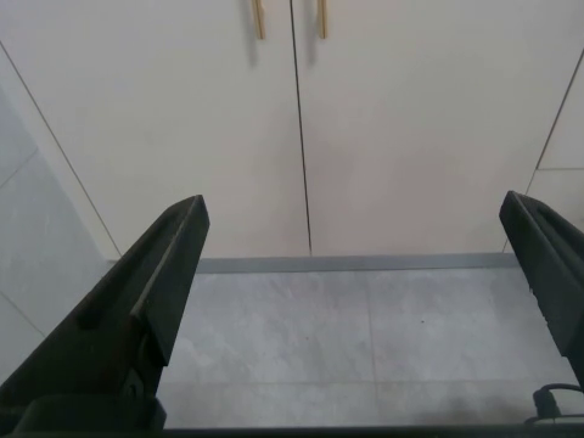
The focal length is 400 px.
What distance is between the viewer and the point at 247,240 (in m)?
0.836

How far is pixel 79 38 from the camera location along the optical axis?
563mm

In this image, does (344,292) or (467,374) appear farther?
(344,292)

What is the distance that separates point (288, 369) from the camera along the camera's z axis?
2.639 ft

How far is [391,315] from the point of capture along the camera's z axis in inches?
34.12

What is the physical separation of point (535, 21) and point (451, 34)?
11.4cm

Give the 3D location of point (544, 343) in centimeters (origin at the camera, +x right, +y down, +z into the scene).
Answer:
(53.1, 26.3, 77.4)

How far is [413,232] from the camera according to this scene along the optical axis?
31.69 inches

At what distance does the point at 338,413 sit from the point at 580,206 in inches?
24.74

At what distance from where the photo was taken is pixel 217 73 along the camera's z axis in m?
0.589

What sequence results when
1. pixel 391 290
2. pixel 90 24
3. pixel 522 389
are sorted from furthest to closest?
pixel 391 290, pixel 522 389, pixel 90 24

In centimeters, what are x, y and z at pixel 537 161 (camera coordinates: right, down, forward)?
(43.7, -10.3, 66.3)

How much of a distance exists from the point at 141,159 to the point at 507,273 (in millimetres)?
842

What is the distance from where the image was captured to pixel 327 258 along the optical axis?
0.943 metres

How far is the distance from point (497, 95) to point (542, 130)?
4.49 inches

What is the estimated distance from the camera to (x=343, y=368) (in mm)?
793

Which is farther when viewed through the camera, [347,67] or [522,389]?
[522,389]

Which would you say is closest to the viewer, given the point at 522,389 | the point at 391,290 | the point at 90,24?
the point at 90,24

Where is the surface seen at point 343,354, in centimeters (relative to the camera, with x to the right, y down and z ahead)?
(10.9, 28.4, 81.3)

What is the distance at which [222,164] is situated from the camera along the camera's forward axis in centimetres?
70.3

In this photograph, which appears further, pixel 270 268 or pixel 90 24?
pixel 270 268

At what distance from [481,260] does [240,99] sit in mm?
680

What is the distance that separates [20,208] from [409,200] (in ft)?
2.156
